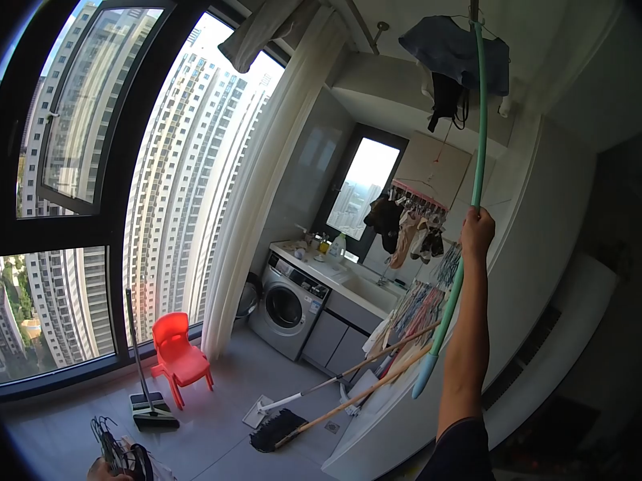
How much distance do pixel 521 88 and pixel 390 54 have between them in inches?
31.68

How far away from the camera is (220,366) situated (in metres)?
1.601

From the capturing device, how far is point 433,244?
1.019 meters

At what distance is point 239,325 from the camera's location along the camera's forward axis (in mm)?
2097

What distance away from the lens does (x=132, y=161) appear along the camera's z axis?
2.565 feet

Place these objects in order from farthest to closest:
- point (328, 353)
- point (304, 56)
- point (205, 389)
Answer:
point (328, 353) → point (205, 389) → point (304, 56)

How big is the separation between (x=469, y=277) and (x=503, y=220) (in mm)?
525

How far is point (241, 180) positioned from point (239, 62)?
71.1 cm

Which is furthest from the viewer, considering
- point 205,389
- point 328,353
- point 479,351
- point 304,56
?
point 328,353

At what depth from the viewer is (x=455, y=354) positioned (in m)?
0.348

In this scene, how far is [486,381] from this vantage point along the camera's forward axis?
26.24 inches

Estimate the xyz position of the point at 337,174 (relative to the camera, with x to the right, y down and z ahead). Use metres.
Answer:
(0.161, -0.642, 2.351)

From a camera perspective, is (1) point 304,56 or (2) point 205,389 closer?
(1) point 304,56

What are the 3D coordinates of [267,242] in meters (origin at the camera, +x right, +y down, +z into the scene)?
(-0.439, 0.014, 1.991)

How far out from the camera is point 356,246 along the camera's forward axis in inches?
87.55

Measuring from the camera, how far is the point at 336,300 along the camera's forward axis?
183.1cm

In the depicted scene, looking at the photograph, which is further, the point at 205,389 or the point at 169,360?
the point at 205,389

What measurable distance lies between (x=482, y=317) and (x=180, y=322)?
1.488 m

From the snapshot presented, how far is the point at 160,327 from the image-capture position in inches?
43.68

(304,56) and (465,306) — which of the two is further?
(304,56)

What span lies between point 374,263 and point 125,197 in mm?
2051

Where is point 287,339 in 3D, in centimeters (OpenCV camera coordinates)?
(-29.4, 84.3, 196.9)

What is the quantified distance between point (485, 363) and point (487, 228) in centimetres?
24.7
